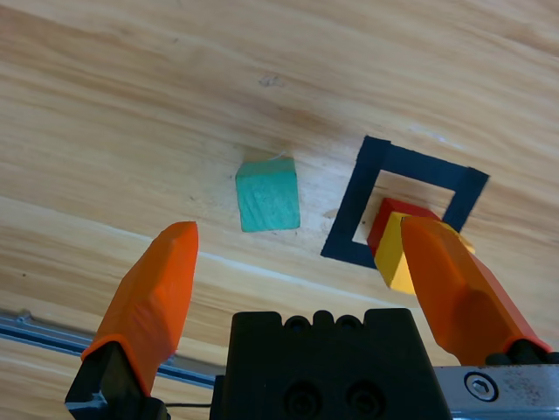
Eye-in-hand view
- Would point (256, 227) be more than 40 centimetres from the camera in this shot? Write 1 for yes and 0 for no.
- 0
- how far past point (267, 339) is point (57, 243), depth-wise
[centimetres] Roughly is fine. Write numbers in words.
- Twenty-one centimetres
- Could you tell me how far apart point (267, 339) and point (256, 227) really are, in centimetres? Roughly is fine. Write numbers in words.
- Sixteen centimetres
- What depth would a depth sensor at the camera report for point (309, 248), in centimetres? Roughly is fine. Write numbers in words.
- Twenty-eight centimetres
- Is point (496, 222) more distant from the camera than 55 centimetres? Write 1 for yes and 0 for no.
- 0
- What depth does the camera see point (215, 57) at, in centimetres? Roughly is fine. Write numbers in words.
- Twenty-four centimetres
